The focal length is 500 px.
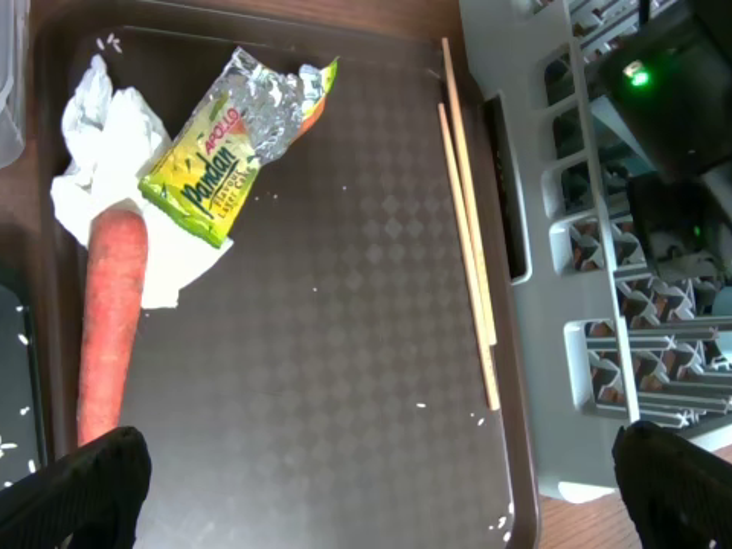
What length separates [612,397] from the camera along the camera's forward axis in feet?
1.048

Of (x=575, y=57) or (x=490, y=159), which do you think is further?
(x=490, y=159)

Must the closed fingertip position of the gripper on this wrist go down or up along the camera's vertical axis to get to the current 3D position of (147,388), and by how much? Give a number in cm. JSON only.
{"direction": "down", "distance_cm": 2.9}

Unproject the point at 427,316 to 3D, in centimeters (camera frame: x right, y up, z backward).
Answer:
(4.5, -3.0, -35.8)

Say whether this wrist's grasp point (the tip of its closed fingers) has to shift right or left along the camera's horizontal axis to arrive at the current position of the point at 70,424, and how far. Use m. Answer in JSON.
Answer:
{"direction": "left", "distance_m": 0.150}

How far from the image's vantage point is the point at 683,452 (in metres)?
0.076

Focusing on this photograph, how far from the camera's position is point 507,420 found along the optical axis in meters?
0.372

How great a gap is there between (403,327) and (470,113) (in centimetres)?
18.0

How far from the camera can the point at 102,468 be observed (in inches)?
3.23

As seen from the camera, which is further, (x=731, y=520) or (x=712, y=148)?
(x=712, y=148)

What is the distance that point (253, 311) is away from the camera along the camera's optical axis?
1.012ft

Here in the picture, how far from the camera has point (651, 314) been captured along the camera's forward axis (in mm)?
428

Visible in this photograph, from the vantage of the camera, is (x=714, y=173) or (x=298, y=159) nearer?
(x=714, y=173)

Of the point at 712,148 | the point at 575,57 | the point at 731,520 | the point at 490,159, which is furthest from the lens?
the point at 490,159

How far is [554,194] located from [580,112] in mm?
58

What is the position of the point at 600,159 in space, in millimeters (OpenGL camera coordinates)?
(162, 80, -336)

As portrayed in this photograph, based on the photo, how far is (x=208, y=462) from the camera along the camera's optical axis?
11.28 inches

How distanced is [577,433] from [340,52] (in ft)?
1.040

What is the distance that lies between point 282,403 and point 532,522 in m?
0.214

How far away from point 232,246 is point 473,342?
188 mm

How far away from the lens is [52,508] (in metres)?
0.070

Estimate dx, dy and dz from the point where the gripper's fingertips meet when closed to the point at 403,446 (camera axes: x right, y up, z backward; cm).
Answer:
(2.3, -8.3, -24.2)

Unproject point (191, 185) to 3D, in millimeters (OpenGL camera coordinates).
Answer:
(-99, 51, -285)

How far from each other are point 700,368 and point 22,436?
0.531 metres

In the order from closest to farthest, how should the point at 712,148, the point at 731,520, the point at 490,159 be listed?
the point at 731,520 < the point at 712,148 < the point at 490,159

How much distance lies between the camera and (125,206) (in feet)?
0.866

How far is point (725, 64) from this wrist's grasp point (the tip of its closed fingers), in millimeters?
181
